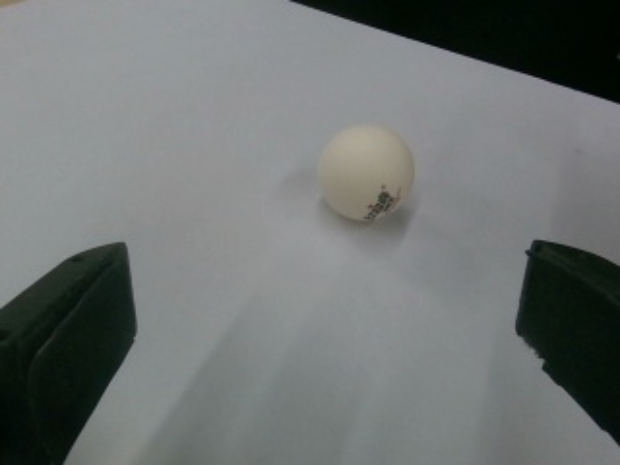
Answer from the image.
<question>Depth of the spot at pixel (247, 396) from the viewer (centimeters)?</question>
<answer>Estimated at 12.7 centimeters.</answer>
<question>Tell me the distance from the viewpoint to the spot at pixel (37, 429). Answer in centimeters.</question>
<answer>Roughly 5.1 centimeters from the viewpoint.</answer>
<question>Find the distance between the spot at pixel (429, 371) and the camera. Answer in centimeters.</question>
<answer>I'd estimate 14.4 centimeters.</answer>
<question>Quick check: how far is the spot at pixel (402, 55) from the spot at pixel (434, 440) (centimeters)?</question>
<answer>I get 27.2 centimeters.</answer>
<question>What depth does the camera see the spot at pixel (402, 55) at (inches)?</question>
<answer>It's 12.4 inches away.</answer>
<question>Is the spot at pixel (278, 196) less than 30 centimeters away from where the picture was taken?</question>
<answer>Yes.</answer>
